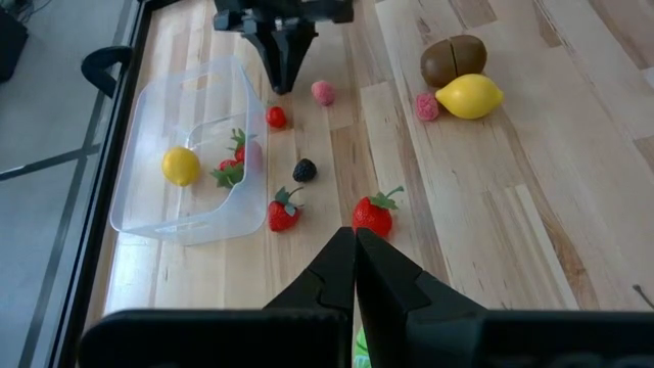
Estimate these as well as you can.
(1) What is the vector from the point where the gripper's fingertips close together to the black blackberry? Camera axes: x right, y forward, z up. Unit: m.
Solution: (-0.036, 0.240, 0.035)
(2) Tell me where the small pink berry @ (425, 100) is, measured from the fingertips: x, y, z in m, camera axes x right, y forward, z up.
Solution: (0.089, 0.232, 0.108)
